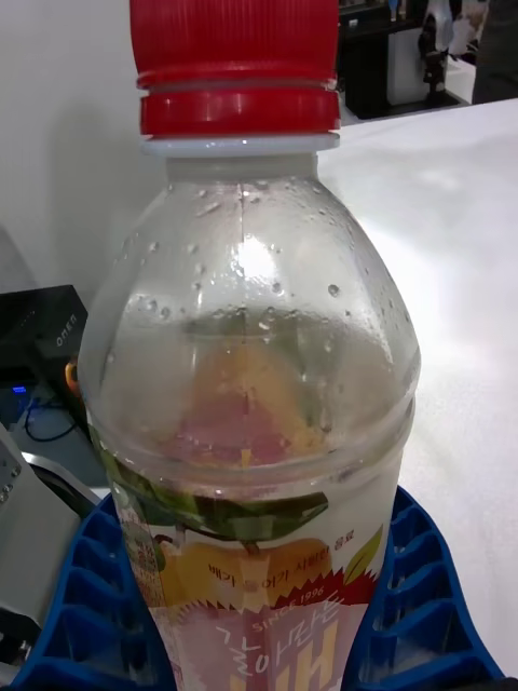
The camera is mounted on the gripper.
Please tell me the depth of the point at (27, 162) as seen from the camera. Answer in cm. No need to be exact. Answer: 91 cm from the camera.
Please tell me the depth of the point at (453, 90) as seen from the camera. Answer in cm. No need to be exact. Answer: 213 cm from the camera.
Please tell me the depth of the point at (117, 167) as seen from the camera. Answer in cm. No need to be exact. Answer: 92 cm from the camera.
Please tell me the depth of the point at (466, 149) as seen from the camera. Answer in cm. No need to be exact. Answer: 62 cm from the camera.
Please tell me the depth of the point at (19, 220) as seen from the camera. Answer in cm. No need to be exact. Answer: 100 cm from the camera.
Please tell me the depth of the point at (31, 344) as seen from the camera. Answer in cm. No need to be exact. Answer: 89 cm from the camera.
